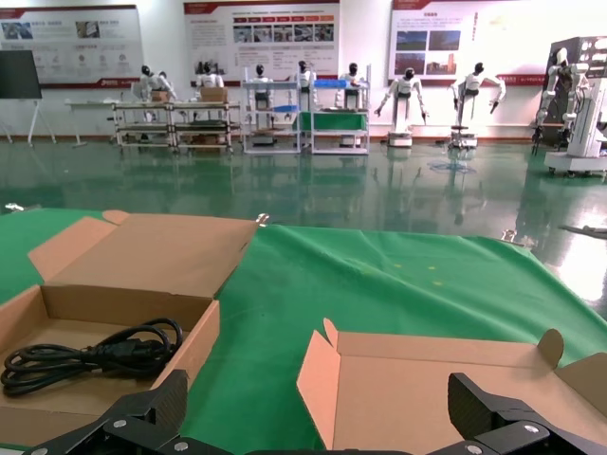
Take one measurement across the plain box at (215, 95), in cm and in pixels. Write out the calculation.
Real span ~ 38.8 cm
Edges: (200, 95), (227, 95)
Apparent span = 227 - 200 = 27 px
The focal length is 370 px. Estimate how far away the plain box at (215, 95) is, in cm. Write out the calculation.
Depth = focal length * real span / apparent span = 370 * 38.8 / 27 = 531.7 cm
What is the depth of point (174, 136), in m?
5.646
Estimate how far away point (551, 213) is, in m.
3.215
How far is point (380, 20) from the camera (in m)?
5.280
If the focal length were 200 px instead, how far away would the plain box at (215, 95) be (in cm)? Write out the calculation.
Depth = focal length * real span / apparent span = 200 * 38.8 / 27 = 287.4 cm
